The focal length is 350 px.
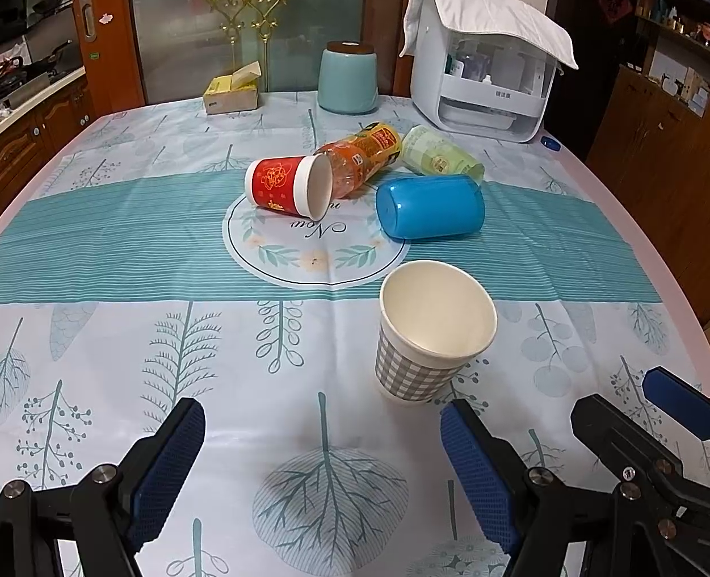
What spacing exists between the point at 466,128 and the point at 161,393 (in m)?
0.641

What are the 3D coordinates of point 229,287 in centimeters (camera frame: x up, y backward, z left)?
(0.2, -29.5, 11.0)

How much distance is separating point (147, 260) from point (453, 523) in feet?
1.156

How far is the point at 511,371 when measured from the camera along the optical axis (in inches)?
10.59

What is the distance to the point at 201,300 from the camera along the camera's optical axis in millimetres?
281

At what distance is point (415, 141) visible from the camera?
42.2 cm

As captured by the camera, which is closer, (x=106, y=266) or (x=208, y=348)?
(x=208, y=348)

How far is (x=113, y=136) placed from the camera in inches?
20.27

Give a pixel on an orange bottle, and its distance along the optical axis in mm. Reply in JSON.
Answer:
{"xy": [361, 156], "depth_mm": 373}

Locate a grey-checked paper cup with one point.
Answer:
[425,337]

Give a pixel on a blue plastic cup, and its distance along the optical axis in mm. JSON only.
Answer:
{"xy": [428, 206], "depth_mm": 329}

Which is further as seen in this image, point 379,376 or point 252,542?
point 379,376

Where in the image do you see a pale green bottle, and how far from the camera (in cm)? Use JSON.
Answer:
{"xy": [440, 153], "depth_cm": 40.6}

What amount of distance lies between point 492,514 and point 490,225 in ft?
1.258

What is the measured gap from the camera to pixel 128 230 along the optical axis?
0.334 metres

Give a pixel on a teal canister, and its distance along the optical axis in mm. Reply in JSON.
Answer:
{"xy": [348, 79], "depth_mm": 540}

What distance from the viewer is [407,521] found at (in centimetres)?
18.4

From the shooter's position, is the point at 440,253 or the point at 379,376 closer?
the point at 379,376

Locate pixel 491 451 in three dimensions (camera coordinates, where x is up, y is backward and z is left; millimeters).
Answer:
(-43, -81, -38)

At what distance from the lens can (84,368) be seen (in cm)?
22.0

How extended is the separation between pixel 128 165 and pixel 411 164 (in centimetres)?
42.2

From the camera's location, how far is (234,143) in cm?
48.2

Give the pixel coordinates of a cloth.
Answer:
(491, 11)
